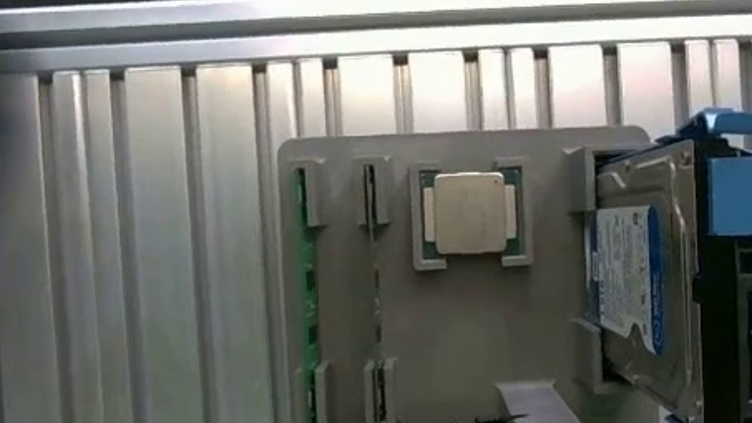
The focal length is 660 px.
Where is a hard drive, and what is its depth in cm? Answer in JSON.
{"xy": [678, 221], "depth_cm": 23.1}
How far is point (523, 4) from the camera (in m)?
0.372
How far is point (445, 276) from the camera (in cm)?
36.4
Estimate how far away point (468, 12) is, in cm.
37.3
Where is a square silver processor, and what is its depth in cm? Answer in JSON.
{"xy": [468, 216], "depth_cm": 35.1}
